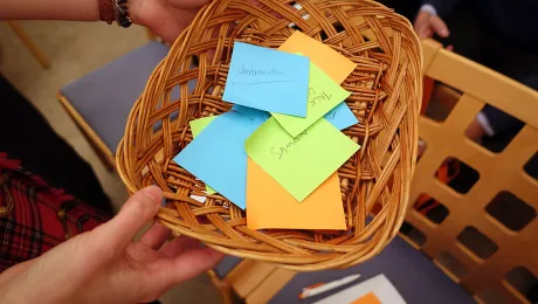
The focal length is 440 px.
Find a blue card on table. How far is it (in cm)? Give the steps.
Position in the image: (268, 80)
Opposite edges: (229, 68), (307, 91)
Size in the image = √((307 − 229)² + (91 − 68)²) = 81 px
Real size ≈ 7.6 cm
Depth = focal length × real size ÷ size in the image = 440 × 7.6 ÷ 81 = 41.3 cm
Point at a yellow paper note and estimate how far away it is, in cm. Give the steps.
Position in the image: (299, 154)
Opposite edges: (247, 152), (351, 156)
Size in the image = √((351 − 247)² + (156 − 152)²) = 104 px
Real size ≈ 9.2 cm
Depth = focal length × real size ÷ size in the image = 440 × 9.2 ÷ 104 = 38.9 cm
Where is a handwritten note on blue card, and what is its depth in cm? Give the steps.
Position in the image: (221, 156)
Opposite edges: (216, 191), (227, 112)
Size in the image = √((227 − 216)² + (191 − 112)²) = 80 px
Real size ≈ 7.1 cm
Depth = focal length × real size ÷ size in the image = 440 × 7.1 ÷ 80 = 39.0 cm
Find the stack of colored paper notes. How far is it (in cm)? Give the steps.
Position in the image: (280, 137)
Opposite edges: (263, 228), (296, 32)
Size in the image = √((296 − 263)² + (228 − 32)²) = 199 px
Real size ≈ 18.1 cm
Depth = focal length × real size ÷ size in the image = 440 × 18.1 ÷ 199 = 40.0 cm
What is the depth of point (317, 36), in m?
0.438
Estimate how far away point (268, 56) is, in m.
0.424
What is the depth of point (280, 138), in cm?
39.8
